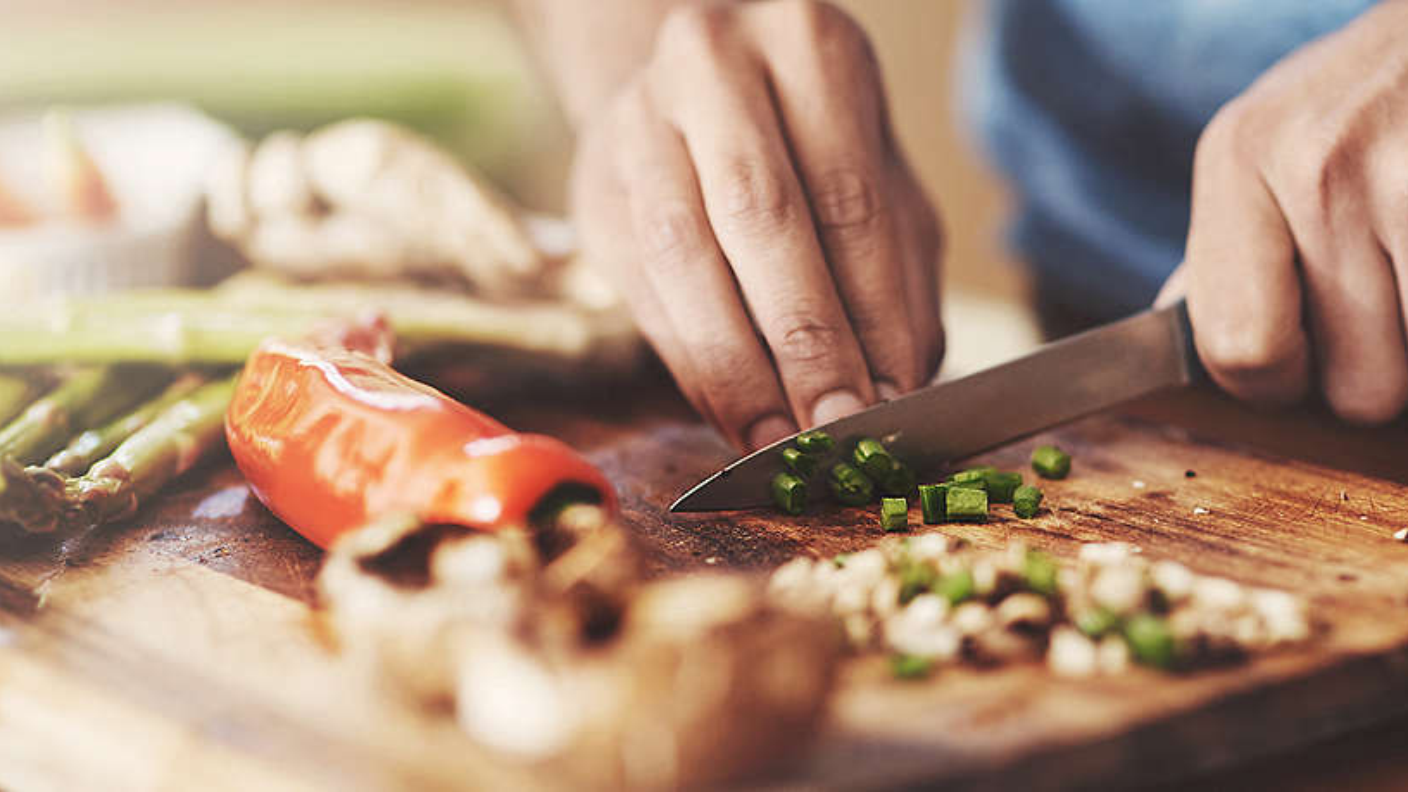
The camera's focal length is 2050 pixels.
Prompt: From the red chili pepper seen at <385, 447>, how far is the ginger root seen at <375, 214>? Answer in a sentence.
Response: Going straight from the red chili pepper seen at <385, 447> to the ginger root seen at <375, 214> covers 23.8 centimeters.

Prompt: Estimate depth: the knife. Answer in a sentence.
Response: The camera is separated from the knife by 49.1 centimeters.

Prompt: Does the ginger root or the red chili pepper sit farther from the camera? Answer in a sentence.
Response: Given the ginger root and the red chili pepper, the farther one from the lens is the ginger root.

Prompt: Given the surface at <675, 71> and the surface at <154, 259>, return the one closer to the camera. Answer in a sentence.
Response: The surface at <675, 71> and the surface at <154, 259> differ in depth, and the closer of them is the surface at <675, 71>.

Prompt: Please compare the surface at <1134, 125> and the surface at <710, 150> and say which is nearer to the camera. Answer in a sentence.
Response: In the depth comparison of the surface at <1134, 125> and the surface at <710, 150>, the closer one is the surface at <710, 150>.

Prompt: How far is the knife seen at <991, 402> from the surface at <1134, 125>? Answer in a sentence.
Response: The knife seen at <991, 402> and the surface at <1134, 125> sit about 21.9 centimeters from each other.

